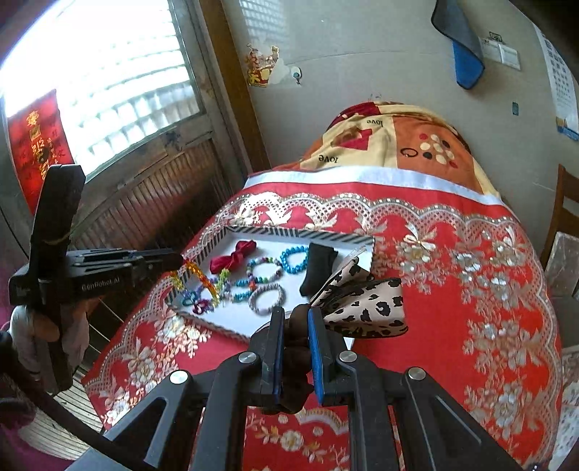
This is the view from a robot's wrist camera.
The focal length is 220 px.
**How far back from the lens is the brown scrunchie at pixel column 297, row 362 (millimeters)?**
Estimated at 100 mm.

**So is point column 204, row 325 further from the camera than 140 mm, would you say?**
yes

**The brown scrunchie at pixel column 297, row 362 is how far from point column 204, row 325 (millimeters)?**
Just about 283 mm.

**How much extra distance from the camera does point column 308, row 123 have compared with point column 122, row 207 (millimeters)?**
Point column 308, row 123 is 286 mm farther back.

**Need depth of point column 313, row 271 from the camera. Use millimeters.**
Close to 344 mm.

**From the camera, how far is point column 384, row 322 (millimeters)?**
Estimated at 116 mm.

